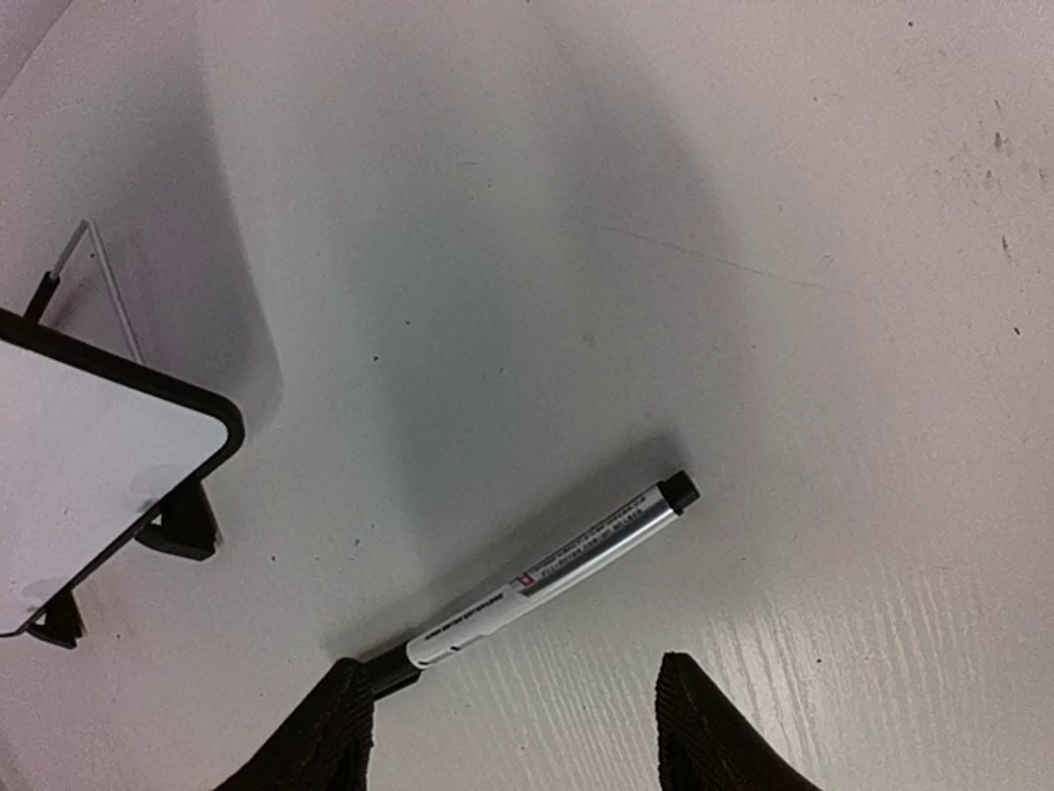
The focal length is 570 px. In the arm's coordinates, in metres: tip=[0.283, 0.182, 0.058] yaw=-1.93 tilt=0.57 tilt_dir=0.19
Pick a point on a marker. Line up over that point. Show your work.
Marker: pixel (552, 569)
Going straight down, the gripper lands at: (595, 579)
Gap right in the picture ≈ -0.011 m
Gap up in the picture ≈ 0.004 m
Picture right, in the arm's axes = (cos(yaw), sin(yaw)) = (cos(-1.93), sin(-1.93)) = (-0.352, -0.936)
Picture up, in the arm's axes = (-sin(yaw), cos(yaw)) = (0.936, -0.352)
Move = gap right · picture right + gap up · picture up = -0.011 · (-0.352, -0.936) + 0.004 · (0.936, -0.352) = (0.008, 0.009) m
New position = tip + move = (0.283, 0.182) + (0.008, 0.009) = (0.291, 0.191) m
Length of the move = √(0.008² + 0.009²) = 0.012 m
Lined up already (within 0.02 m)? 0.012 < 0.02, so yes
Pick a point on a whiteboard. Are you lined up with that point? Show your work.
Whiteboard: pixel (91, 447)
Going straight down, the gripper lands at: (595, 579)
Gap right in the picture ≈ -0.142 m
Gap up in the picture ≈ 0.037 m
Picture right, in the arm's axes = (cos(yaw), sin(yaw)) = (cos(-1.93), sin(-1.93)) = (-0.352, -0.936)
Picture up, in the arm's axes = (-sin(yaw), cos(yaw)) = (0.936, -0.352)
Move = gap right · picture right + gap up · picture up = -0.142 · (-0.352, -0.936) + 0.037 · (0.936, -0.352) = (0.085, 0.120) m
New position = tip + move = (0.283, 0.182) + (0.085, 0.120) = (0.368, 0.302) m
Length of the move = √(0.085² + 0.120²) = 0.147 m
Lined up (within 0.02 m)? 0.147 ≥ 0.02, so no
